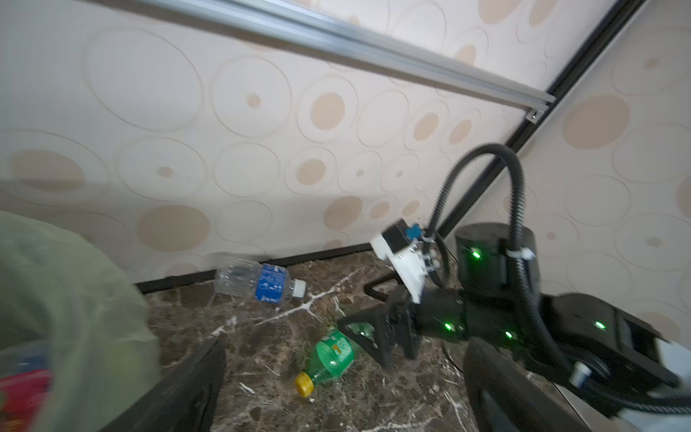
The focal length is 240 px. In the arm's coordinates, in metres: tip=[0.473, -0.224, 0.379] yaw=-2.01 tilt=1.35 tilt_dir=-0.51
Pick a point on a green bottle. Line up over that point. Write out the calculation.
Green bottle: pixel (334, 353)
Where the gripper would land: below the image
Error right in the image ~ 0.092 m
Error up in the image ~ 0.128 m
Image right, in the arm's axes = (cos(yaw), sin(yaw)) = (cos(-2.01), sin(-2.01)) = (-0.425, -0.905)
Image up, in the arm's axes = (-sin(yaw), cos(yaw)) = (0.905, -0.425)
Move = error right * image right + error up * image up = 0.092 * (-0.425, -0.905) + 0.128 * (0.905, -0.425) = (0.077, -0.138) m
Goal = tip + move = (0.473, -0.224) + (0.077, -0.138) = (0.550, -0.362) m
Distance to move = sqrt(0.077**2 + (-0.138)**2) = 0.158 m
Lined up before moving (within 0.02 m)? 0.158 >= 0.02, so no
